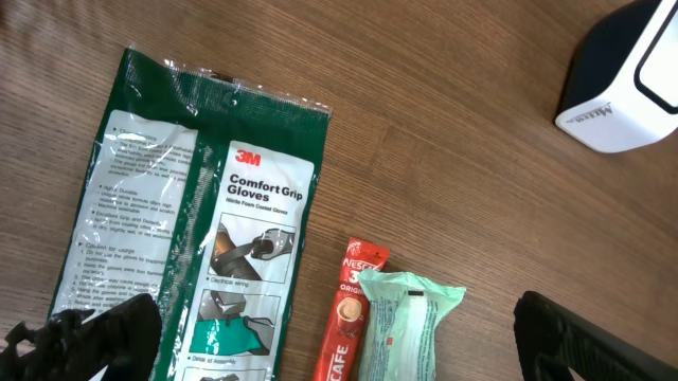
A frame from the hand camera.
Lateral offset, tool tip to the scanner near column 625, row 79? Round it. 24 centimetres to the right
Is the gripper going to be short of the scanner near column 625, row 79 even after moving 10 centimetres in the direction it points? Yes
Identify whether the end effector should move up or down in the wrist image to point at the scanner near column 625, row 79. Up
